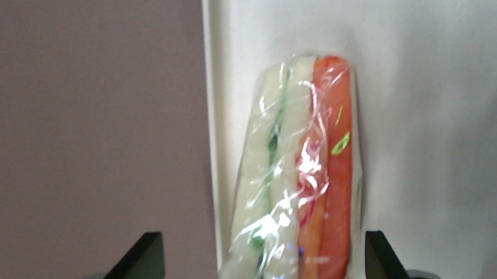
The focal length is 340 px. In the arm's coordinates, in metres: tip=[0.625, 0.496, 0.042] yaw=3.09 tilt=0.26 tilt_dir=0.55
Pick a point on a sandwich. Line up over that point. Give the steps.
Sandwich: pixel (298, 196)
Going straight down, the gripper lands at: (267, 234)
Error right in the picture ~ 0.014 m
Error up in the picture ~ 0.020 m
Picture right, in the arm's axes = (cos(yaw), sin(yaw)) = (cos(3.09), sin(3.09)) = (-0.999, 0.052)
Picture up, in the arm's axes = (-sin(yaw), cos(yaw)) = (-0.052, -0.999)
Move = error right * picture right + error up * picture up = 0.014 * (-0.999, 0.052) + 0.020 * (-0.052, -0.999) = (-0.015, -0.019) m
Goal = tip + move = (0.625, 0.496) + (-0.015, -0.019) = (0.610, 0.477) m
Length of the move = sqrt((-0.015)**2 + (-0.019)**2) = 0.024 m
Lined up already (within 0.02 m)? 0.024 >= 0.02, so no
